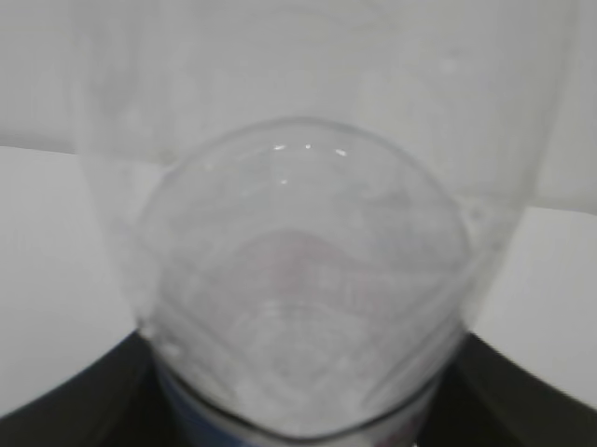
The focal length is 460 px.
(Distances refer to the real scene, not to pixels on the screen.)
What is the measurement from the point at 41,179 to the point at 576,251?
444mm

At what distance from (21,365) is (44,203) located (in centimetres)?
14.9

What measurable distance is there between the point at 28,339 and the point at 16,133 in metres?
0.220

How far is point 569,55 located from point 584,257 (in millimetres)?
153

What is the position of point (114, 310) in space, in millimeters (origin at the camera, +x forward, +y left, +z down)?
(299, 121, 68)

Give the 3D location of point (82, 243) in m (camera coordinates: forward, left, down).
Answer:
(0.342, 0.162, 0.027)

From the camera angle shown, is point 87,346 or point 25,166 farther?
point 25,166

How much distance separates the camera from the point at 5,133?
0.417 metres

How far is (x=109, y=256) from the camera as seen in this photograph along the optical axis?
1.092 feet

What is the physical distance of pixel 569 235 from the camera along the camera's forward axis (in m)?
0.377

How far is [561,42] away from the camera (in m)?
0.316

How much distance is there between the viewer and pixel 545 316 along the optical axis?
31.4cm

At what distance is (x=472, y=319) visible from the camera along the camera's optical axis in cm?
30.6

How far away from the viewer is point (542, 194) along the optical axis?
0.398 metres

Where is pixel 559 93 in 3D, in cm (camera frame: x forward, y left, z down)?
(33.8, -18.9, -8.3)

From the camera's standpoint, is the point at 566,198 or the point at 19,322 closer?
the point at 19,322

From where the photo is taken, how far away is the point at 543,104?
1.123 feet

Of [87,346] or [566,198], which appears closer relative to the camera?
[87,346]

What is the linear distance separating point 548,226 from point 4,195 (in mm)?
449

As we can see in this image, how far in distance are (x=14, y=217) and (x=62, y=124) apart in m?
0.093

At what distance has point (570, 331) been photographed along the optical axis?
1.000 ft
